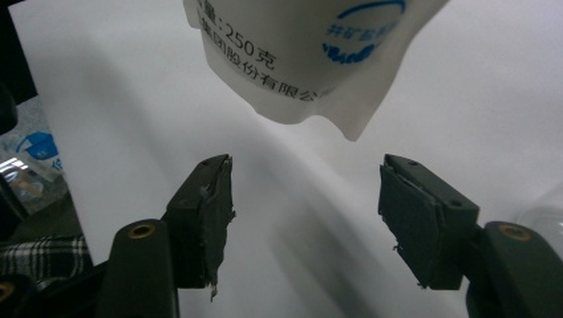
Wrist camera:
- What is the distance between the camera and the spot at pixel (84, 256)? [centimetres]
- Somewhere near 20.6 centimetres.
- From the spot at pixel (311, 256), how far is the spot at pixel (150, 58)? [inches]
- 7.4 inches or so.
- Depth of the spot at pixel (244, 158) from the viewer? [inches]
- 6.1 inches from the camera.
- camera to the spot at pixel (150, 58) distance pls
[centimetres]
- Close to 21.7 centimetres.
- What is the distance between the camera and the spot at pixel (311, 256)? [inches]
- Somewhere near 4.8 inches.
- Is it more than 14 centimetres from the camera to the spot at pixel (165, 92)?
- yes
